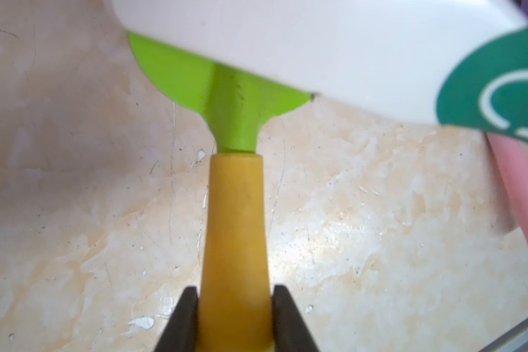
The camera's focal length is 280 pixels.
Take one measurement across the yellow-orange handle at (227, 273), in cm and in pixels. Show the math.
Real size ~ 1.9 cm
Opposite edges: (202, 273), (267, 273)
Size in the image = 267 - 202 = 65 px
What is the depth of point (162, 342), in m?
0.065
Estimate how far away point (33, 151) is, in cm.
19.1
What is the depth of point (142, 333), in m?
0.201
